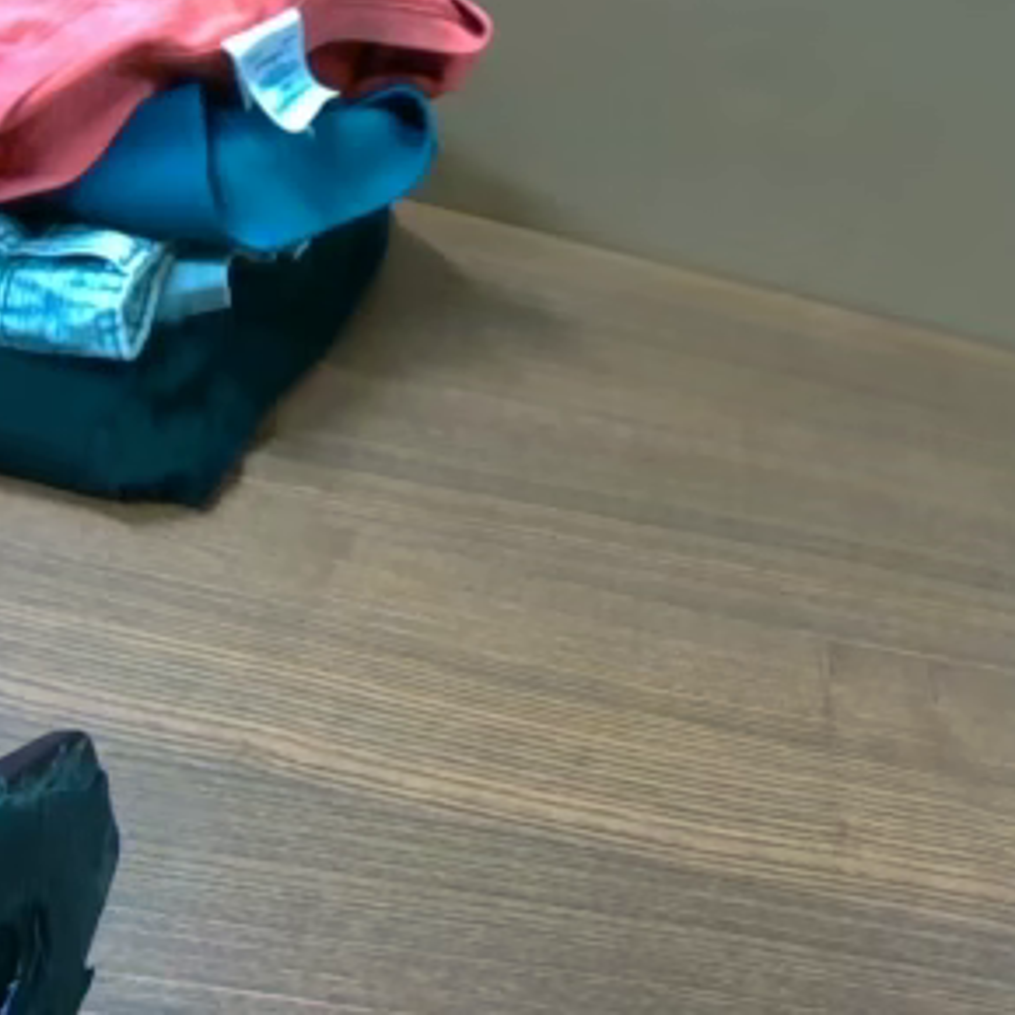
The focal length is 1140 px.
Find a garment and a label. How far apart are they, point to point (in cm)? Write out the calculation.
Garment: pixel (120, 432), depth ≈ 35.4 cm
Label: pixel (285, 89), depth ≈ 39.6 cm
Offset in the image plane ≈ 12.4 cm
Depth offset = 39.6 - 35.4 = 4.2 cm
Total distance = sqrt(offset in the image plane^2 + depth offset^2) = sqrt(12.4^2 + 4.2^2) = 13.1 cm
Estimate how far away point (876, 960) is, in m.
0.286
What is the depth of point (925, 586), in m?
0.431
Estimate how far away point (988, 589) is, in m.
0.439
